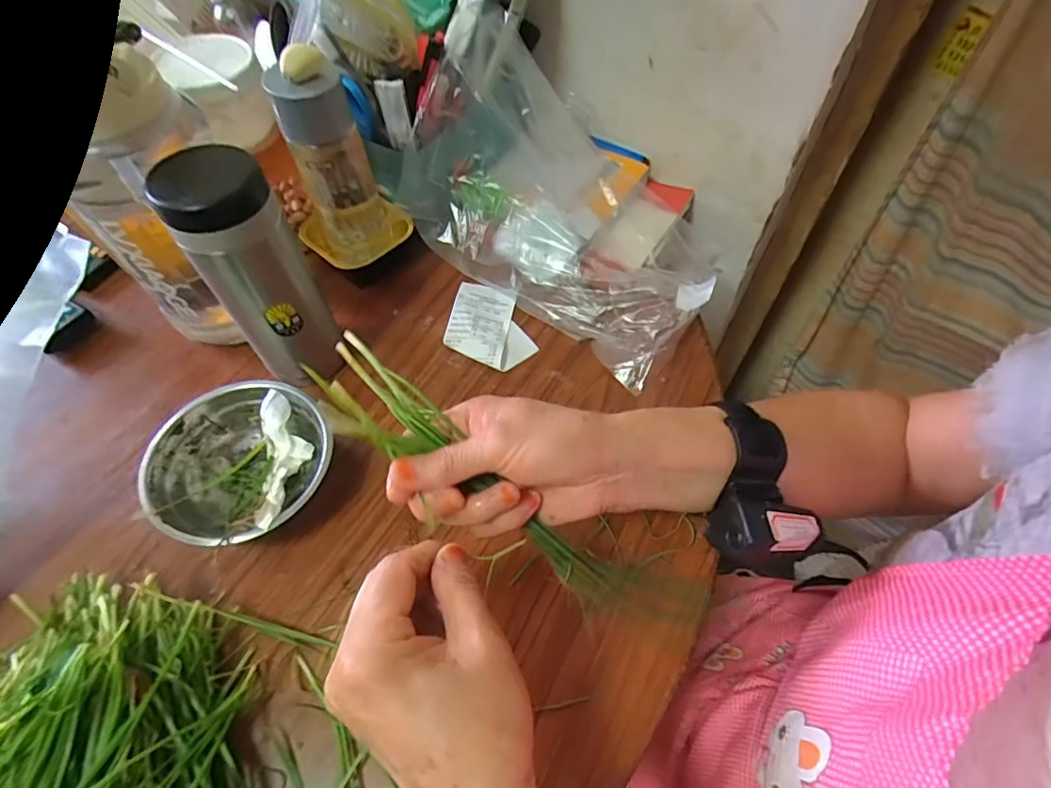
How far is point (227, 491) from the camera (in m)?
0.369
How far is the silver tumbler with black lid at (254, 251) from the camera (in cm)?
39.0
